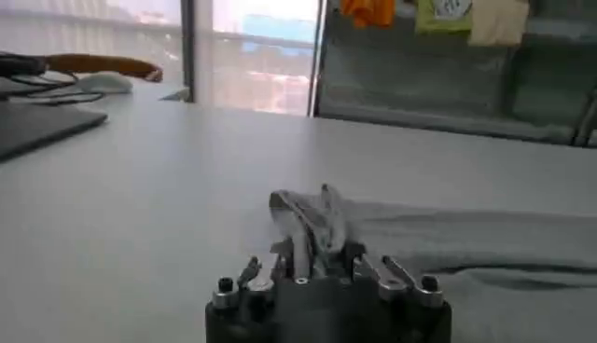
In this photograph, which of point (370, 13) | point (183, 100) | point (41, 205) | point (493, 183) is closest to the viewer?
point (41, 205)

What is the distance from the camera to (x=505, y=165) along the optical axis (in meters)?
0.493

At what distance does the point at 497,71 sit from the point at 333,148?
1.415 meters

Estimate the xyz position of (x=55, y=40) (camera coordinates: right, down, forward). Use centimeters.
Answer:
(-131.7, -71.8, 166.6)

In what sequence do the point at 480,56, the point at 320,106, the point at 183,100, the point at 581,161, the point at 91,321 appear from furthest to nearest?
the point at 480,56, the point at 320,106, the point at 183,100, the point at 581,161, the point at 91,321

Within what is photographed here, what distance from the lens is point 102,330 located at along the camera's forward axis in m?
0.155

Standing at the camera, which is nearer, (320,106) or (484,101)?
(320,106)

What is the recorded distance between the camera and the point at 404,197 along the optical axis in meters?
0.341

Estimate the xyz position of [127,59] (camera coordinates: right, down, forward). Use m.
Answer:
(-0.846, -0.564, 1.523)

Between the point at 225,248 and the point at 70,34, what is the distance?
79.58 inches

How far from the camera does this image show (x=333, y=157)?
431 mm

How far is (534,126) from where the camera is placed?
1239 millimetres

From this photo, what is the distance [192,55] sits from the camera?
1.682 meters

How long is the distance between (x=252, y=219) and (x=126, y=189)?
0.123 meters

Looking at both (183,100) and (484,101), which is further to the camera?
(484,101)

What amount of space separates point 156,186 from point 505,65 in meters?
1.692

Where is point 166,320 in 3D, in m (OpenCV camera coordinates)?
(-0.070, 0.080, 0.164)

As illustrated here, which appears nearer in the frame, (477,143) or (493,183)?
(493,183)

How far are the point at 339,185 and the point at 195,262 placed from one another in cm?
18.8

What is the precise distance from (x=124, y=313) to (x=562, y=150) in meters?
0.778

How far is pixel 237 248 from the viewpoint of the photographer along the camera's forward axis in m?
0.224

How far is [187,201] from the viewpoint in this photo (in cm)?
27.5

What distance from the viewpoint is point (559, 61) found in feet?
3.923
